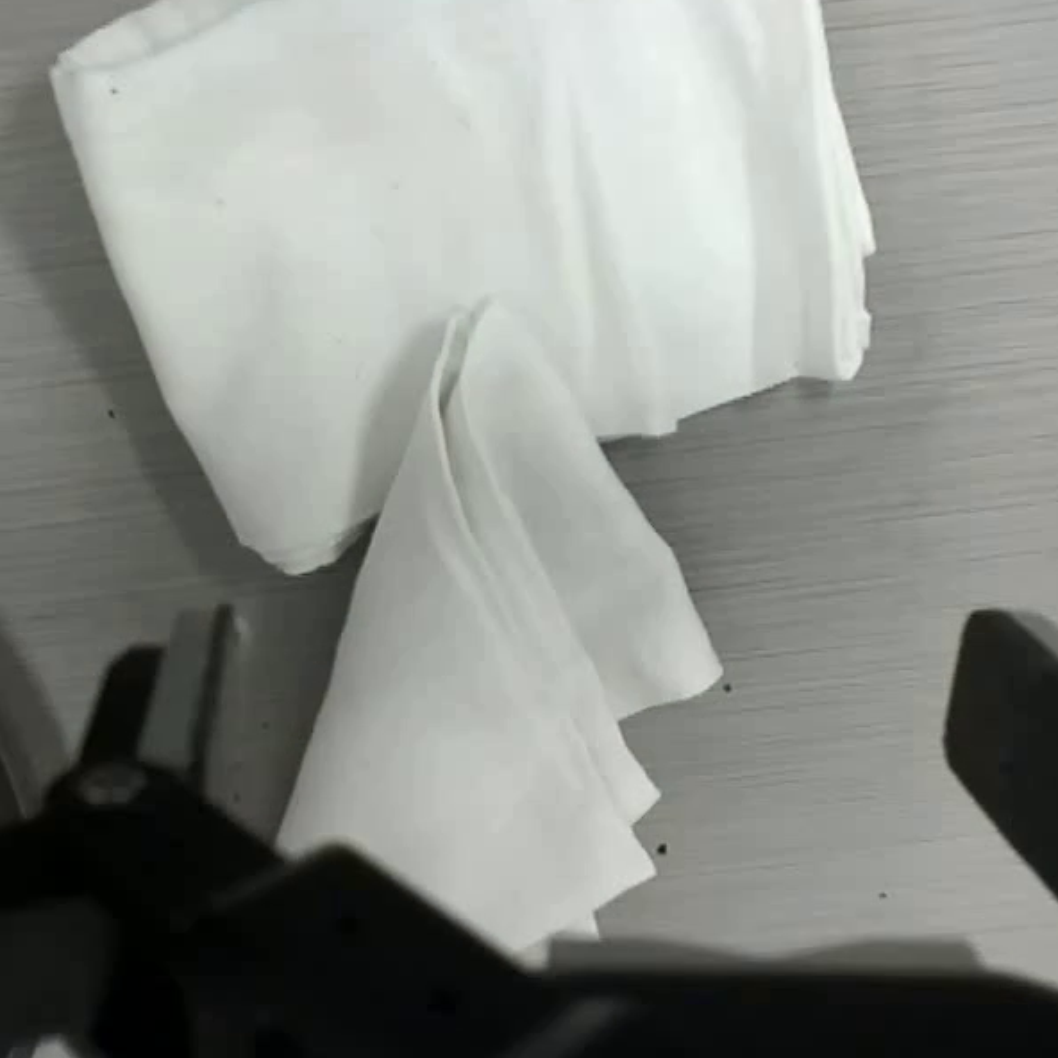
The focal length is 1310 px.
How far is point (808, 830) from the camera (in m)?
0.437
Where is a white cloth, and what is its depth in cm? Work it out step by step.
Location: (479, 99)
Edge pixels: (128, 303), (824, 54)
Span in the image = sqrt((824 - 128)**2 + (303 - 54)**2) = 739 px
Actual span ~ 18.8 cm
Depth = focal length * actual span / span in the image = 1310 * 18.8 / 739 = 33.3 cm
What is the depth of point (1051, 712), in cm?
14.0
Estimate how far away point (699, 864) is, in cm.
44.2
